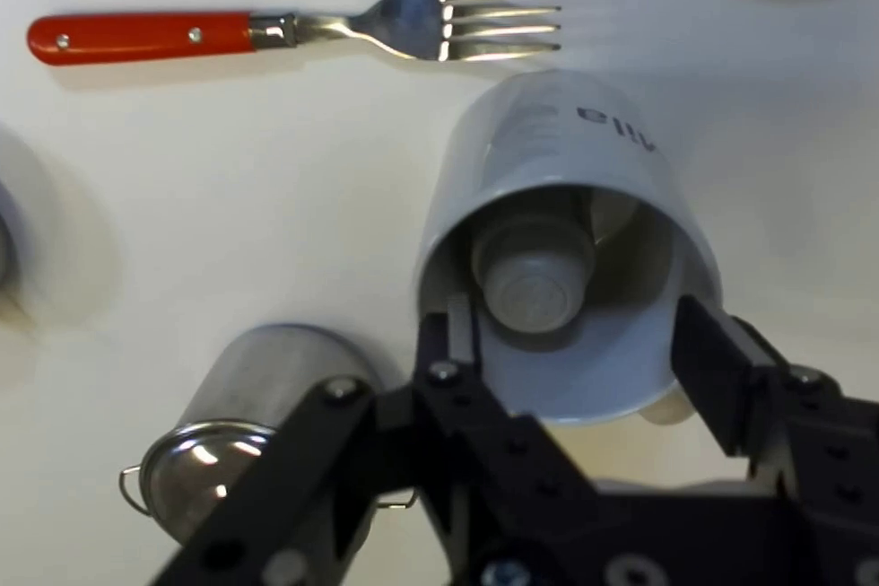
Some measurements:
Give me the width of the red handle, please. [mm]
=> about 16 mm
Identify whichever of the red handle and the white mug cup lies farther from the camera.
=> the red handle
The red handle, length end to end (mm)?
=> about 81 mm
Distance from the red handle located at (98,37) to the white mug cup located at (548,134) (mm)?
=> about 168 mm
